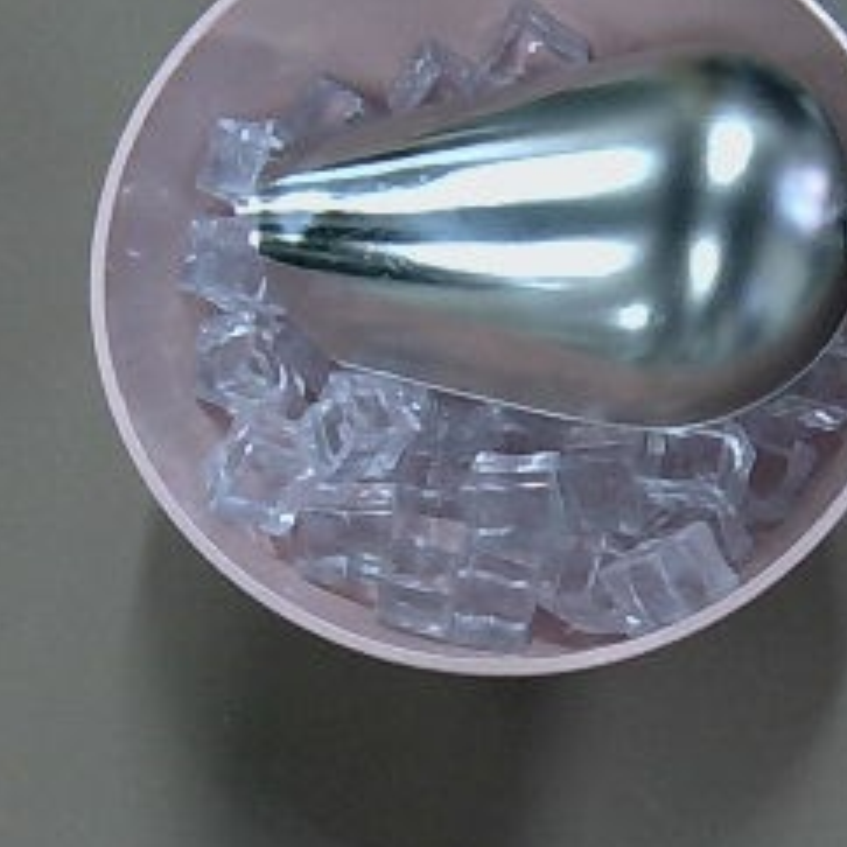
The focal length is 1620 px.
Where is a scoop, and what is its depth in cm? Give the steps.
Location: (631, 239)
Opposite edges: (733, 59), (812, 356)
Size in the image = √((812 − 733)² + (356 − 59)²) = 307 px
Actual size ≈ 7.0 cm
Depth = focal length × actual size / size in the image = 1620 × 7.0 / 307 = 36.9 cm
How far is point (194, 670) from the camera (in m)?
0.461
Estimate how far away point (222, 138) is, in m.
0.411
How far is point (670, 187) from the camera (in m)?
0.362
